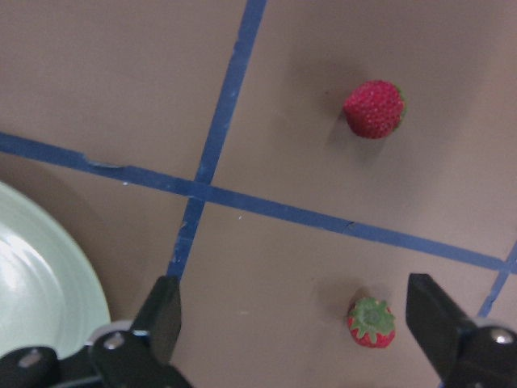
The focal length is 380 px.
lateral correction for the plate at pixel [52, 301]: left
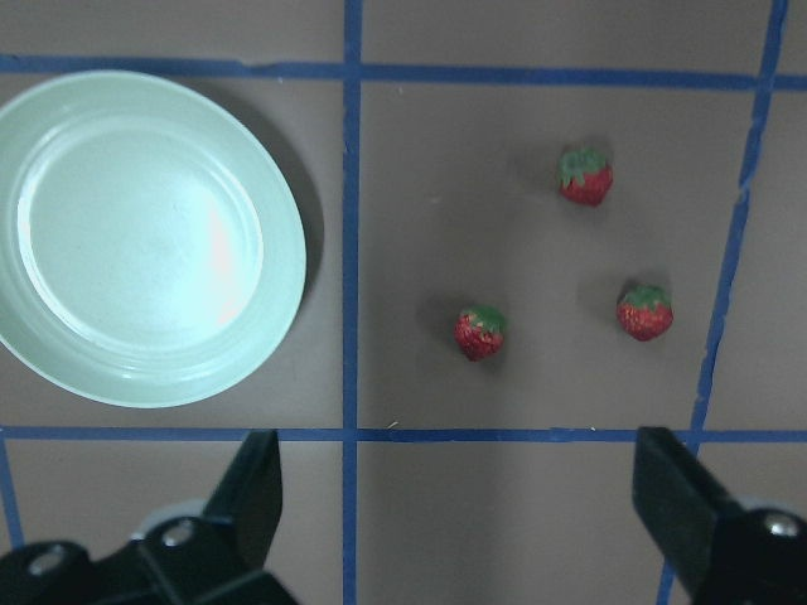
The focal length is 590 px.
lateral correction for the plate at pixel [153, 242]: left
